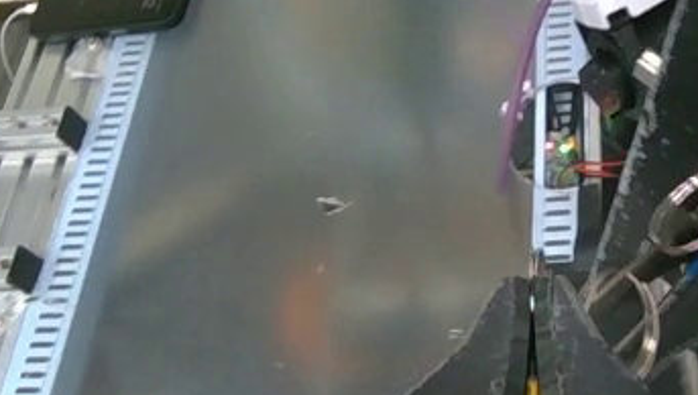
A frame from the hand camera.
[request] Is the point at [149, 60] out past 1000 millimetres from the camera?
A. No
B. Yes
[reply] A. No
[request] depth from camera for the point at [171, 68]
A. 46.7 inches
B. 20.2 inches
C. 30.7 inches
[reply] C. 30.7 inches
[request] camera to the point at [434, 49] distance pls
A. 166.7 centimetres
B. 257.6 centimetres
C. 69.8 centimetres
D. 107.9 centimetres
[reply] C. 69.8 centimetres
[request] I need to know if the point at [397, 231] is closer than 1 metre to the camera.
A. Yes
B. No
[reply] A. Yes
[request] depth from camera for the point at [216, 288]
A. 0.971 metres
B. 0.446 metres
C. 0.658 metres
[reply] C. 0.658 metres
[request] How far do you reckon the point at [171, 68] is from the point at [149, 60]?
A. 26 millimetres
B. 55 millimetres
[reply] A. 26 millimetres
